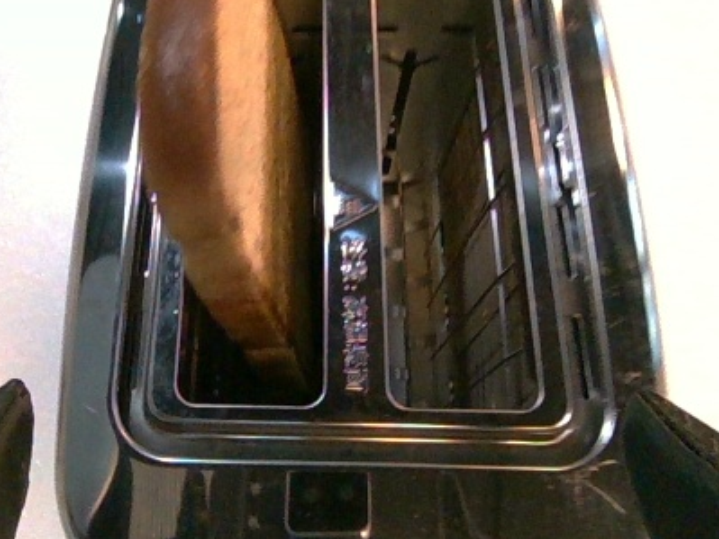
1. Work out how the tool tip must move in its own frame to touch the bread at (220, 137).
Left: 1.9 cm, then up: 1.0 cm, then forward: 7.8 cm
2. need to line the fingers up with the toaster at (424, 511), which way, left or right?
Right
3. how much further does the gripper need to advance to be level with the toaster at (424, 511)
3.6 cm
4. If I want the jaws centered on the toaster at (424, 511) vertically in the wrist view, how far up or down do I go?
Down: 6.4 cm
